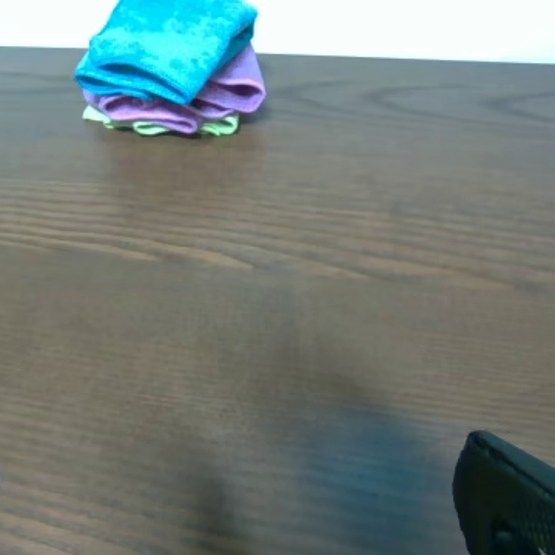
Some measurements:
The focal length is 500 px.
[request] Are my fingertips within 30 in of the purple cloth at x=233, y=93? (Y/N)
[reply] Y
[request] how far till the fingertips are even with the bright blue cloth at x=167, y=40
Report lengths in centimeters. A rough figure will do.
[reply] approx. 36 cm
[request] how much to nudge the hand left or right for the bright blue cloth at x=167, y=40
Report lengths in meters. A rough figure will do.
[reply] left by 0.04 m
